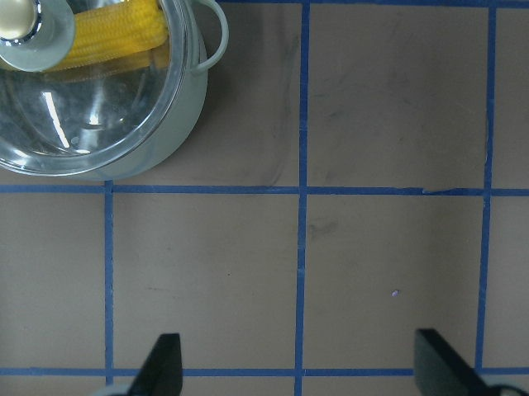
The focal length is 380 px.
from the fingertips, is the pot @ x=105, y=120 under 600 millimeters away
Yep
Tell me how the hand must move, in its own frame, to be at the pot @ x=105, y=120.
19.3 centimeters to the left, 12.0 centimeters up and 28.0 centimeters forward
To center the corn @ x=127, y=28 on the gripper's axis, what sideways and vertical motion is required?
14.9 centimeters to the left and 20.4 centimeters up
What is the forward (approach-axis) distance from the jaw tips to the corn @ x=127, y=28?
About 23.3 centimeters
